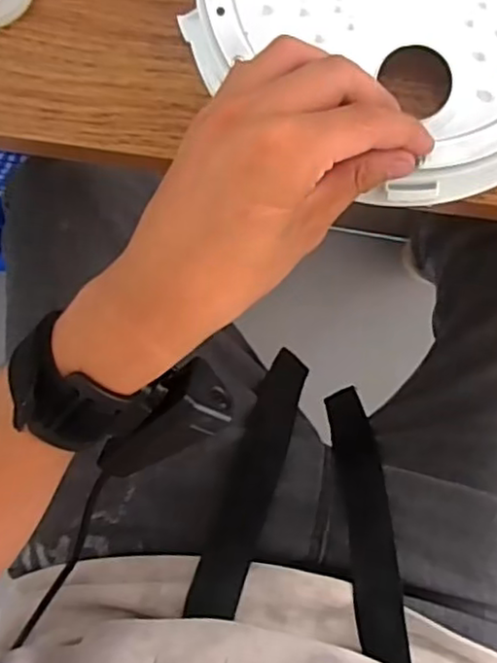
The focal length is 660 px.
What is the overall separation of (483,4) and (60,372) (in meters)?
0.245

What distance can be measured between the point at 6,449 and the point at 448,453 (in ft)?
1.046

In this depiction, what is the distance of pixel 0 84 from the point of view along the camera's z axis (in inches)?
12.31

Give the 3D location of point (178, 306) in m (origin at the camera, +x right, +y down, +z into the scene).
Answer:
(-0.027, -0.009, 0.254)

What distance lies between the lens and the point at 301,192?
0.242m

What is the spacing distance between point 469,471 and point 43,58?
38.5 centimetres

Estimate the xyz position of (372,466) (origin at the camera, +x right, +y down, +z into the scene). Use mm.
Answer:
(92, 100, 483)

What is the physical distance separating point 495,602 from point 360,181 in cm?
33.9

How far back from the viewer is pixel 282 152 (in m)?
0.233

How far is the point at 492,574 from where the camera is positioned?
1.516 feet

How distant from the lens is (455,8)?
11.63 inches

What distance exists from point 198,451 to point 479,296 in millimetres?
259

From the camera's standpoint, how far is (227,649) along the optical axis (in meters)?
0.354

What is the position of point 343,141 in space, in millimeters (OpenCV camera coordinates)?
(35, -70, 243)

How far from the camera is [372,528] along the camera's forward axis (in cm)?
44.8

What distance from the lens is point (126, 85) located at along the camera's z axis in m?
0.310

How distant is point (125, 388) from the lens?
0.271 meters
